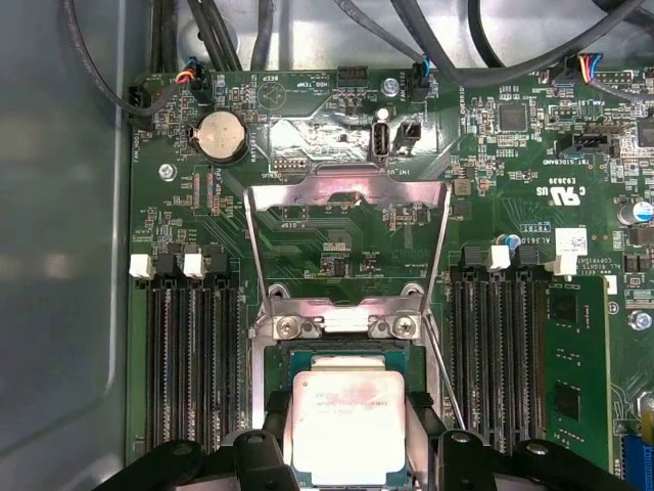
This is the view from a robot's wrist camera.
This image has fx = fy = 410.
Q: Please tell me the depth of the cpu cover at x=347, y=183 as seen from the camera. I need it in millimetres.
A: 170 mm
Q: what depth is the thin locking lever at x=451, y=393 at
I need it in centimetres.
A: 16.2 cm
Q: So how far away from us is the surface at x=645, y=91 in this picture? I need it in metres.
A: 0.170 m
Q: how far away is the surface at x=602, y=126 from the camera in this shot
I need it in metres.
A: 0.169 m
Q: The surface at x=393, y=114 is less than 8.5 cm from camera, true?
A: no
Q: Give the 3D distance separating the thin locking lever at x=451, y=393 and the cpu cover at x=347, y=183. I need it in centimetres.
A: 9.5 cm
